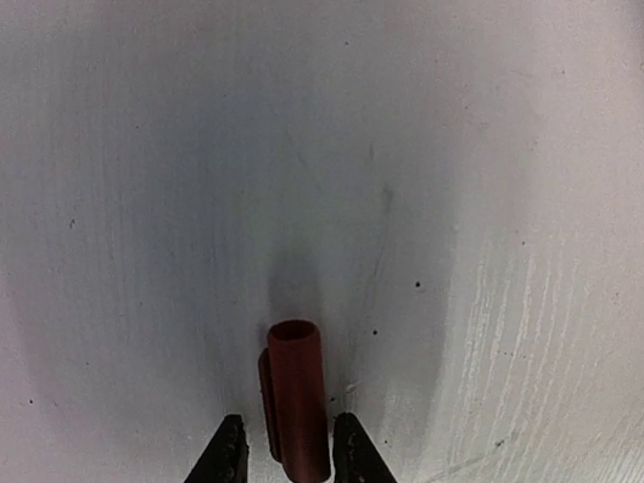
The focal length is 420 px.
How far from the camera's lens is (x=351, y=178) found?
83 mm

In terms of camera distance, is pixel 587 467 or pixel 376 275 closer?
pixel 376 275

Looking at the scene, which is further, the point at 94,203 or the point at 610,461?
the point at 610,461

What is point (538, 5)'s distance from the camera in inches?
2.95

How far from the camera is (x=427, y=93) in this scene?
0.261ft

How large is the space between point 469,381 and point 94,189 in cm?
10.1

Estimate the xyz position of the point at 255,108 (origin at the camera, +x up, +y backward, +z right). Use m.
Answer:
(0.026, -0.079, -0.013)

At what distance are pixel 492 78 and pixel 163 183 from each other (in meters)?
0.07

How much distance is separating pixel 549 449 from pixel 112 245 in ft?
0.45

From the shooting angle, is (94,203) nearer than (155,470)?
Yes

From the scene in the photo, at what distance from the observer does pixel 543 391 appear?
0.10 m

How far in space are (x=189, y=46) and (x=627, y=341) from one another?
0.14 meters

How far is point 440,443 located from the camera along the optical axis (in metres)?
0.10

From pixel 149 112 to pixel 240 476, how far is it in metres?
0.08

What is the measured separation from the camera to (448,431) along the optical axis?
4.02 inches

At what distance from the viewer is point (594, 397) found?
10.4cm

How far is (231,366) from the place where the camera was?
9.3 cm

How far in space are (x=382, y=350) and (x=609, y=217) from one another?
0.220ft

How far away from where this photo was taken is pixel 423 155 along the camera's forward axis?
83 millimetres

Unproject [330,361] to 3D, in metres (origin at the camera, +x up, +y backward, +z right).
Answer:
(-0.028, -0.094, 0.002)

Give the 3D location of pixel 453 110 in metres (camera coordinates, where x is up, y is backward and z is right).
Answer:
(0.027, -0.081, 0.028)
